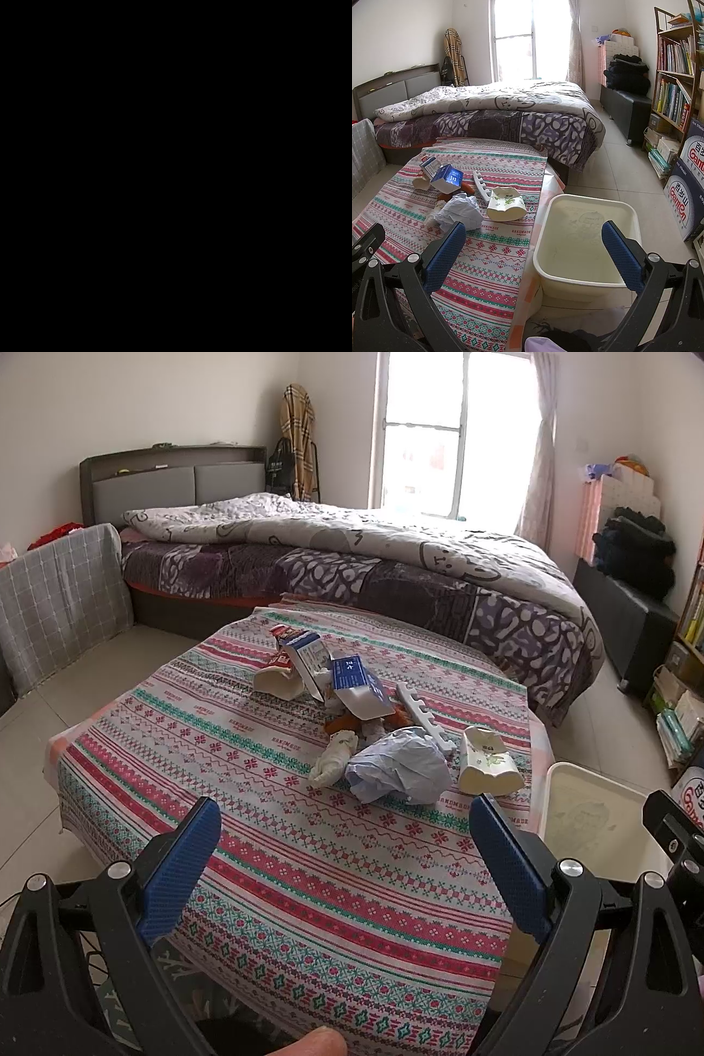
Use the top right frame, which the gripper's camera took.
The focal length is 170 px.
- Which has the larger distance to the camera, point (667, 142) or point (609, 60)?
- Point (609, 60) is further.
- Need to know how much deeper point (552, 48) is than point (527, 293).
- 1781 millimetres.
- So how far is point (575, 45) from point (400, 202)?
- Just about 2634 millimetres.
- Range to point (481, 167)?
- Point (481, 167) sits about 533 millimetres away.
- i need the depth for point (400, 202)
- Somewhere near 414 millimetres.
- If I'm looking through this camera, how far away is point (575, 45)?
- Somewhere near 1789 millimetres.
